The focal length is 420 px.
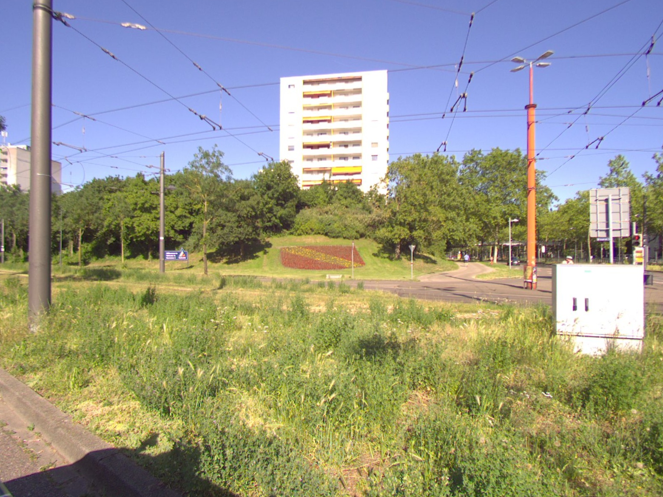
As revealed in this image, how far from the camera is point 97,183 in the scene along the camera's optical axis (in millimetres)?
57825

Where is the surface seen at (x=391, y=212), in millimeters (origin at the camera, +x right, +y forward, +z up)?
(6978, 50779, 4092)

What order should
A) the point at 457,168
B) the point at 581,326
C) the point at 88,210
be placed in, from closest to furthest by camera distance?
the point at 581,326 < the point at 88,210 < the point at 457,168

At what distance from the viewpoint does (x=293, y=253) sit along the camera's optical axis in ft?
160

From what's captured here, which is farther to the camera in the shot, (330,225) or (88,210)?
(330,225)

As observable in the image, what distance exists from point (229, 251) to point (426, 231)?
76.3ft

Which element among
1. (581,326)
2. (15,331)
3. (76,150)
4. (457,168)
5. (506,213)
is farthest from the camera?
(457,168)

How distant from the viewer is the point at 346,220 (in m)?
54.5

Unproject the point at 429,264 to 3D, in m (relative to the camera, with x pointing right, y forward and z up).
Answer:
(11.43, 50.59, -1.84)

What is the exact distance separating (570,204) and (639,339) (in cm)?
7009

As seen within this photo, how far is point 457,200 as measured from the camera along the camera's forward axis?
2740 inches

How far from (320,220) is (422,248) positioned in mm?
14210

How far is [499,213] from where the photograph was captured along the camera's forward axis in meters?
70.2

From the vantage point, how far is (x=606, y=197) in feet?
100.0

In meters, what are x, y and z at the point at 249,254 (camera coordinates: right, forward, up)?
(-9.72, 49.49, -0.61)

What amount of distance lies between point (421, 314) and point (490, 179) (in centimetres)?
6887

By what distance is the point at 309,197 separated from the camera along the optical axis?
59334 mm

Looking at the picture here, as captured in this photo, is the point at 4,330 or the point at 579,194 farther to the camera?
the point at 579,194

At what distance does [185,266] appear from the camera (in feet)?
160

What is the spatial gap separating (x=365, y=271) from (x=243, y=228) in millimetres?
13371

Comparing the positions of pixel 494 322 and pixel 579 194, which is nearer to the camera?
pixel 494 322

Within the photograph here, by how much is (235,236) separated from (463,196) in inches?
1655

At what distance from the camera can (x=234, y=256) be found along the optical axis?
161 ft
